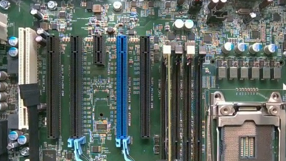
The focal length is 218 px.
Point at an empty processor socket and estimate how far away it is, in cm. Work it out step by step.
Position in the image: (250, 145)
Opposite edges: (216, 145), (285, 143)
Span in pixels = √((285 − 216)² + (145 − 143)²) = 69 px
True span ≈ 6.7 cm
Depth = focal length × true span / span in pixels = 218 × 6.7 / 69 = 21.2 cm
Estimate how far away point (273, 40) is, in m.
0.205
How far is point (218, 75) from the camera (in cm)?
19.8
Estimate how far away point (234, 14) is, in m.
0.203
